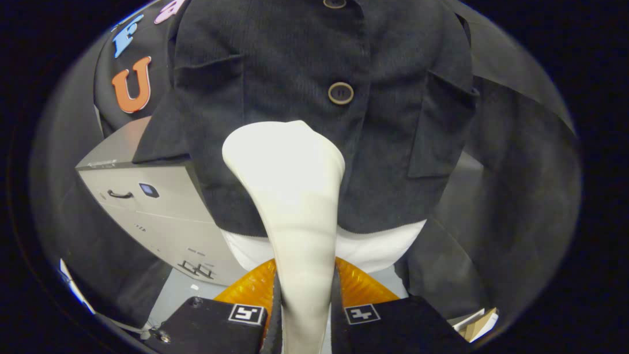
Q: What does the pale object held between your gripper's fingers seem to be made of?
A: It seems to be made of smooth, hard plastic.
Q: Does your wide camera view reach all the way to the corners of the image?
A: No, the corners are black because the fisheye view is rounded off.
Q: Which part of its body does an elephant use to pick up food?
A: Its trunk.
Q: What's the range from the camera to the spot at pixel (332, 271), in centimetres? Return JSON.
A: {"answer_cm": 10.9}
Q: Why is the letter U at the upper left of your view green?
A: It isn't green; it's orange.
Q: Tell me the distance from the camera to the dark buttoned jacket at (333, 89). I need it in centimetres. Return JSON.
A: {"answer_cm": 14.6}
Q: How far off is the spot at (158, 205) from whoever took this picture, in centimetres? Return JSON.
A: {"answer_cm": 27.2}
